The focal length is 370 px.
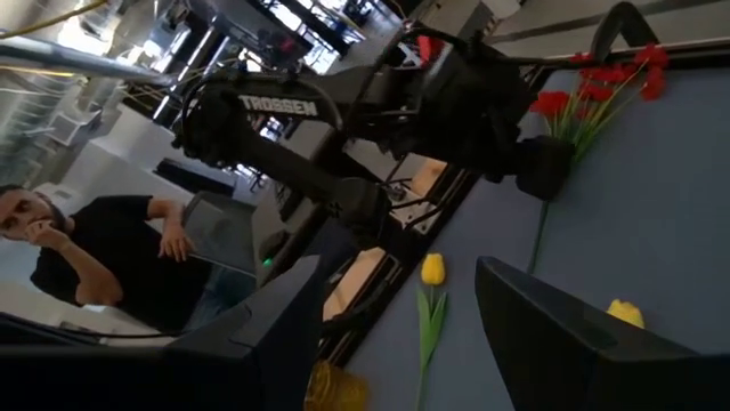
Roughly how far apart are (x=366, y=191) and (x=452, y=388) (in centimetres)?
28.8

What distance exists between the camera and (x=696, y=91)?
0.393m

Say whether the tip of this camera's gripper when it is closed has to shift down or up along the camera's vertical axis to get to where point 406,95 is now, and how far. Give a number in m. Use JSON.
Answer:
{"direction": "up", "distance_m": 0.133}

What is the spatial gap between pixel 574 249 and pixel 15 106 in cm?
476.9

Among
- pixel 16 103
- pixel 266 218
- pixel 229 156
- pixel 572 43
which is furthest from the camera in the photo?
pixel 16 103

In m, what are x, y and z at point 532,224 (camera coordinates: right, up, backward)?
(0.209, -0.022, -0.473)

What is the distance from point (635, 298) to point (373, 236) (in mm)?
338

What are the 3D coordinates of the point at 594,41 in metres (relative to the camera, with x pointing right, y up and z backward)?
(0.310, 0.226, -0.503)

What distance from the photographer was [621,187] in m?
0.403

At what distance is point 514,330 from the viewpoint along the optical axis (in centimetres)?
8.3

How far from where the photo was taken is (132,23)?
4.107 metres

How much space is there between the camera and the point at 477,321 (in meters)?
0.464

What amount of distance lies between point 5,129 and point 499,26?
4.480 m

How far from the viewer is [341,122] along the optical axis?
389mm

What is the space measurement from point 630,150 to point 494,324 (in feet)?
1.409

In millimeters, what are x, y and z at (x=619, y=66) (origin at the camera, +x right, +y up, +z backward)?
(320, 178, -467)

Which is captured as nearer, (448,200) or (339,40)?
(448,200)

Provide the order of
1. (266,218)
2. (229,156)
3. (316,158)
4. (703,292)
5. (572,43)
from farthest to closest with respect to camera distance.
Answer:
(572,43) > (266,218) > (316,158) > (229,156) > (703,292)

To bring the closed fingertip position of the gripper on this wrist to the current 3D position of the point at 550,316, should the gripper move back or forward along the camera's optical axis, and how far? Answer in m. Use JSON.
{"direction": "back", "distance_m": 0.039}

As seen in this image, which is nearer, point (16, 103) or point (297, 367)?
point (297, 367)

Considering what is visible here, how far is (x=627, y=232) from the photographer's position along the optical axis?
14.71 inches

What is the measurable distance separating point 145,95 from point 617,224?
17.372 ft

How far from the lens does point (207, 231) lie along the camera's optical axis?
5.299 ft

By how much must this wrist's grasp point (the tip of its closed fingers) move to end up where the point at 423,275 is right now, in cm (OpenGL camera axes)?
(7.1, -8.2, -43.5)

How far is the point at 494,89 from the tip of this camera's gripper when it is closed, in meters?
0.285

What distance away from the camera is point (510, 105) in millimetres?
399

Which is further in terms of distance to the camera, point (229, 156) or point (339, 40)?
point (339, 40)
